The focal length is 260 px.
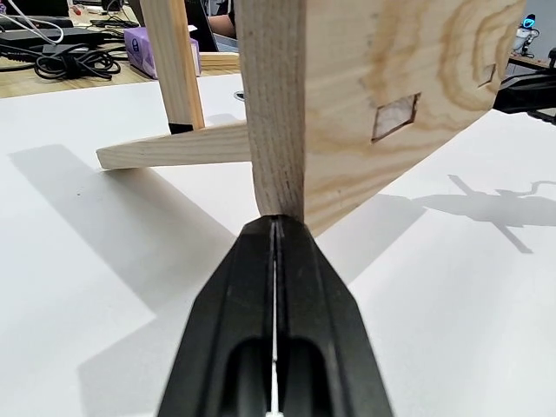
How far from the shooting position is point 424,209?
0.934 feet

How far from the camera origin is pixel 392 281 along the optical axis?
0.199 metres

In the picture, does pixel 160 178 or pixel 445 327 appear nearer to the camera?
pixel 445 327

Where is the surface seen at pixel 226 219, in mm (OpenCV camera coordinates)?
(-42, 3, 220)

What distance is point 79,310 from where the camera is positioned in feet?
0.464

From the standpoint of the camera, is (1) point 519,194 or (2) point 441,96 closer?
(2) point 441,96

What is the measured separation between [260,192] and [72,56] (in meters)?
0.533

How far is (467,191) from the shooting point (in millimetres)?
334

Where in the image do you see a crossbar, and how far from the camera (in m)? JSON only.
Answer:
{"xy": [174, 146], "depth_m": 0.161}

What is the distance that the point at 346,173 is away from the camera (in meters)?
0.101

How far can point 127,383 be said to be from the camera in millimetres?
121

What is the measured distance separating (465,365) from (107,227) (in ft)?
0.821

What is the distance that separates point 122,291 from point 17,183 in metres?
0.144

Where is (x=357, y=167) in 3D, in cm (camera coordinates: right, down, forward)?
(3.2, -1.9, 10.4)

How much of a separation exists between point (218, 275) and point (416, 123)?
114 millimetres

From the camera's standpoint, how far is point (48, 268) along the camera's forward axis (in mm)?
157

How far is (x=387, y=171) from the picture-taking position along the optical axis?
124 millimetres
